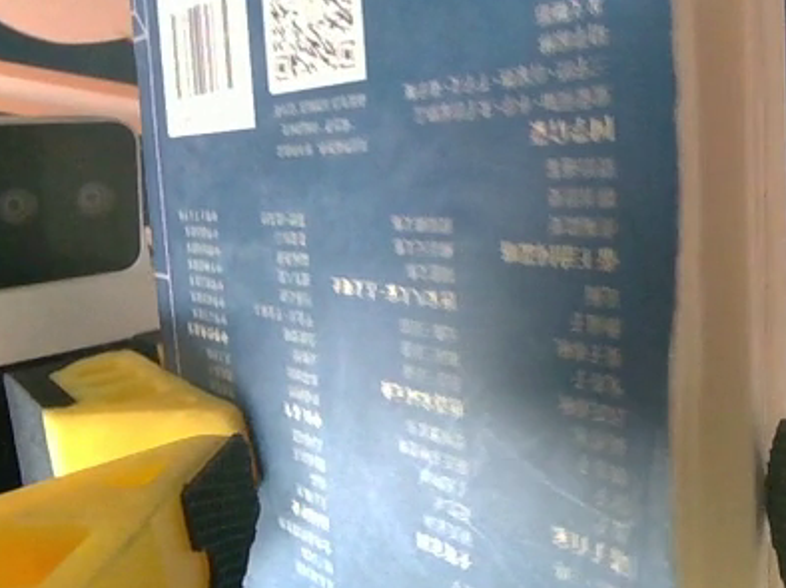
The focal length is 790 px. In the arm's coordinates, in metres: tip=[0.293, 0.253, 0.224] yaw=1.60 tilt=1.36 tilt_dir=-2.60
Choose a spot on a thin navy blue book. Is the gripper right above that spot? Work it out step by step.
Thin navy blue book: pixel (459, 48)
Where the gripper would land: (536, 474)
Offset right in the image ≈ 0.019 m (as if seen from straight overhead; perspective puts the point's pixel left of the landing spot)
Offset up in the image ≈ 0.045 m
Image right, in the arm's axes = (cos(yaw), sin(yaw)) = (cos(1.60), sin(1.60)) = (-0.029, 1.000)
Image up, in the arm's axes = (-sin(yaw), cos(yaw)) = (-1.000, -0.029)
Move = offset right * image right + offset up * image up = 0.019 * (-0.029, 1.000) + 0.045 * (-1.000, -0.029) = (-0.046, 0.018) m
New position = tip + move = (0.293, 0.253) + (-0.046, 0.018) = (0.247, 0.271) m
Distance to move = sqrt((-0.046)^2 + 0.018^2) = 0.049 m
Lined up (within 0.02 m)? 0.049 >= 0.02, so no
